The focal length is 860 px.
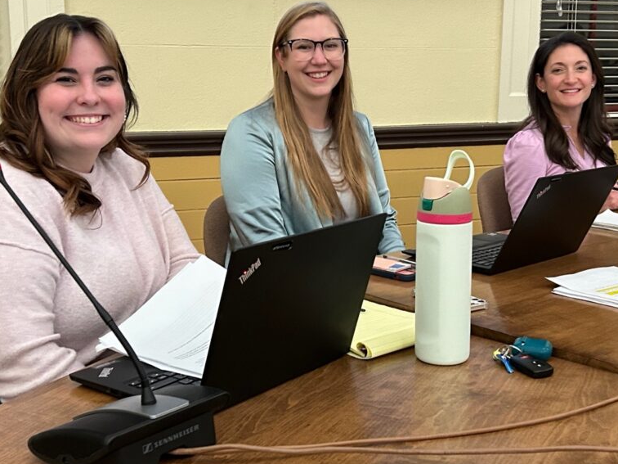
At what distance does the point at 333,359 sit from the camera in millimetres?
1280

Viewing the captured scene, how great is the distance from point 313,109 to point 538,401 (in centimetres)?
152

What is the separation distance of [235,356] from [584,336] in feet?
1.94

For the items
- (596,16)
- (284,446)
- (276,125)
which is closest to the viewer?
(284,446)

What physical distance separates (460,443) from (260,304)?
0.29 meters

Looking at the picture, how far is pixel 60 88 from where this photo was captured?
158cm

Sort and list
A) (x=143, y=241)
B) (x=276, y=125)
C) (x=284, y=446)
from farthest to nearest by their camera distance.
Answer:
(x=276, y=125) > (x=143, y=241) > (x=284, y=446)

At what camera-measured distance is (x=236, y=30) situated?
3.08 m

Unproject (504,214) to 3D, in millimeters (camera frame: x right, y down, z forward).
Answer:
(594, -52, 2594)

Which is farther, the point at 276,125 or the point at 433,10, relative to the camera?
the point at 433,10

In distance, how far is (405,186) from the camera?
11.3 feet

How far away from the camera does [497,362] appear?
1.26m

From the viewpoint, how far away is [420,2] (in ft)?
11.1

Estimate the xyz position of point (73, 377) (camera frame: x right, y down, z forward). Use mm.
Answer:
(-325, 200, 1192)

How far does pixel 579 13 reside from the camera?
3868 millimetres

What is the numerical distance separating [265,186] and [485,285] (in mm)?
821

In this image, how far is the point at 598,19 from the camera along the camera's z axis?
394cm

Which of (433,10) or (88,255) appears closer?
(88,255)

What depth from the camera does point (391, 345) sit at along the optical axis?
1.30 meters

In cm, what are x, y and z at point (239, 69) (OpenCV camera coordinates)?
(-25, -59, 311)

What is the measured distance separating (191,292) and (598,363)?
631mm

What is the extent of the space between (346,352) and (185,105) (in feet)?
6.28

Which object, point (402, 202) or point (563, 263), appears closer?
point (563, 263)
